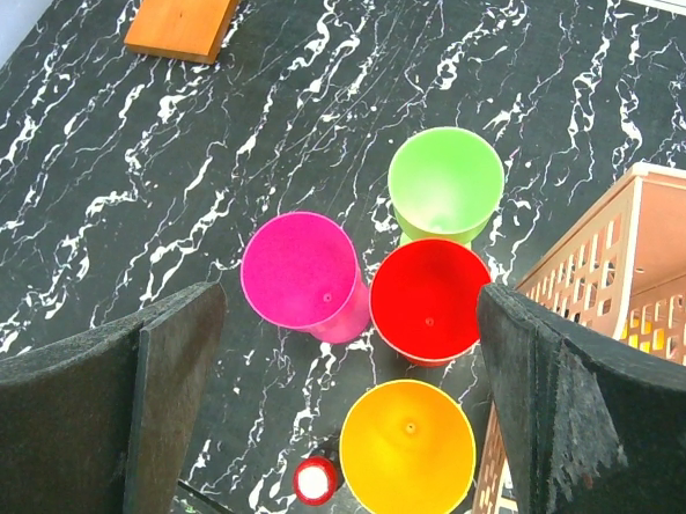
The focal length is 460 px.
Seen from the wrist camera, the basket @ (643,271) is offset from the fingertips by 20 cm to the right.
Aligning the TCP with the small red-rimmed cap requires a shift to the left.
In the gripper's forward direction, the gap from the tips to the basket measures 10 cm.
